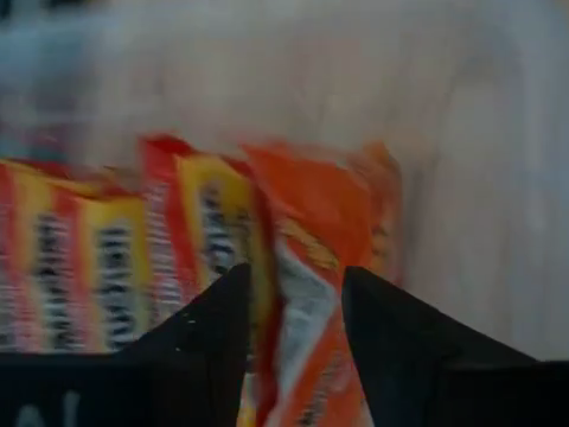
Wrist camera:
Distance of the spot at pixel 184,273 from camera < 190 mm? yes
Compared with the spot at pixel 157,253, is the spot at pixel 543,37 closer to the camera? no
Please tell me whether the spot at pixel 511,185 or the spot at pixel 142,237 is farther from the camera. the spot at pixel 511,185
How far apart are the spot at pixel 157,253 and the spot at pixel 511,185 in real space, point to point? 195 mm
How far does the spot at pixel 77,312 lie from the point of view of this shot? 165 mm
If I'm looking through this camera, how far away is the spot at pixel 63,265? 164 mm
